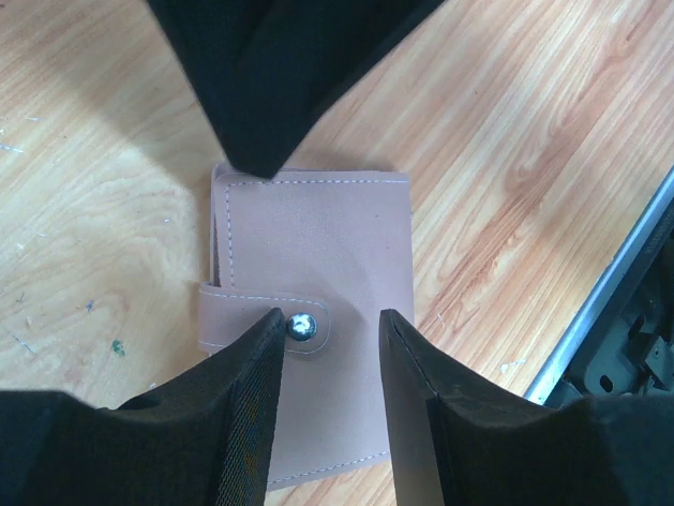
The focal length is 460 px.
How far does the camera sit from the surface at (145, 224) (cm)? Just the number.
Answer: 15.6
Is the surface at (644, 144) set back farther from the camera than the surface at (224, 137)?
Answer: yes
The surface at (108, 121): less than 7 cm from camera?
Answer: no
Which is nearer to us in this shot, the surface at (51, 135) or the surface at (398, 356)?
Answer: surface at (398, 356)
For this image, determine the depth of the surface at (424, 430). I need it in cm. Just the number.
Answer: 7.4
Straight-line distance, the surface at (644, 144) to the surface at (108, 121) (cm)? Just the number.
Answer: 26.5
